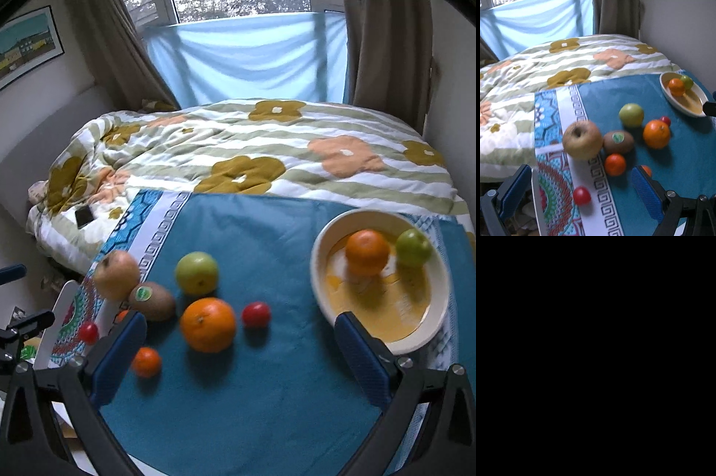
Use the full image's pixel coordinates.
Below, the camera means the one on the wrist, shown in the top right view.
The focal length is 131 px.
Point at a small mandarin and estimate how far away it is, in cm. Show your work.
Location: (614, 164)
Opposite edges: (604, 167), (626, 162)
Size in pixels = sqrt((626 - 604)**2 + (167 - 162)**2) = 23 px
Actual size ~ 3.9 cm
Depth = focal length * actual size / size in pixels = 131 * 3.9 / 23 = 22.2 cm
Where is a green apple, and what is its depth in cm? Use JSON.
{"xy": [631, 115], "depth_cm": 25.1}
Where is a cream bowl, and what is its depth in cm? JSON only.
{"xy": [663, 79], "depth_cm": 34.1}
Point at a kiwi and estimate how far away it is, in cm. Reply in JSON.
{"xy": [617, 141], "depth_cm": 22.6}
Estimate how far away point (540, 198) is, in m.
0.203
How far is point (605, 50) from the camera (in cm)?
85.7
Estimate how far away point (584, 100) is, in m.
0.337
